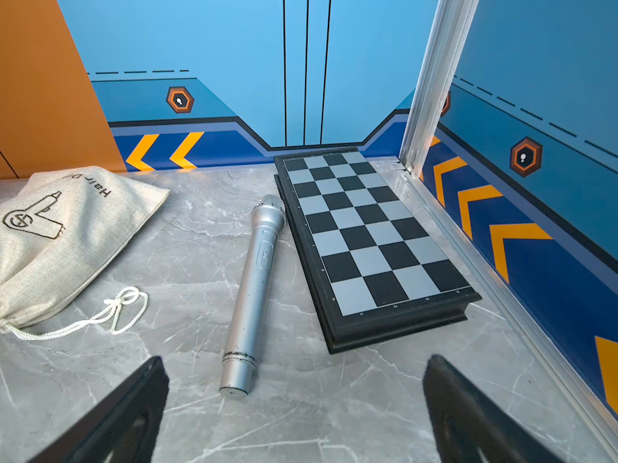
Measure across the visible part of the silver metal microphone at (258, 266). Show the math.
Real size ≈ 22.4 cm
Edge pixels: (233, 396), (273, 195)
Apparent size = sqrt((273 - 233)^2 + (396 - 195)^2) = 205 px
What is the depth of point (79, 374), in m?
0.254
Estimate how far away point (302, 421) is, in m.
0.228
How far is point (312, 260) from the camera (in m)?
0.308
